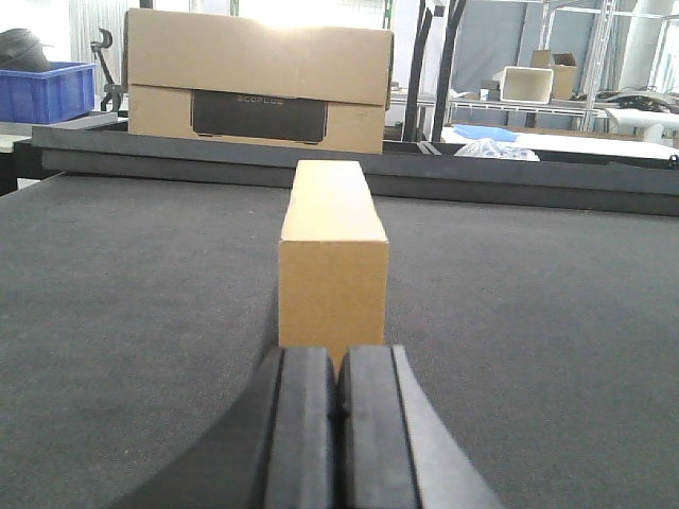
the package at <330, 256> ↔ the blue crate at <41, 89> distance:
163.5 centimeters
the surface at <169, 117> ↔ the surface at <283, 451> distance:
97.7 centimeters
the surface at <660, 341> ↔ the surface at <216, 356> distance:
42.2 centimeters
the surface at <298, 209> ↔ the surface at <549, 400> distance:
25.4 centimeters
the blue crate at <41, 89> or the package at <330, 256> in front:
the package
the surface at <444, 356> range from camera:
46.1 centimeters
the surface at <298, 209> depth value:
31.8 centimeters
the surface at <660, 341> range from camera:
52.1 centimeters
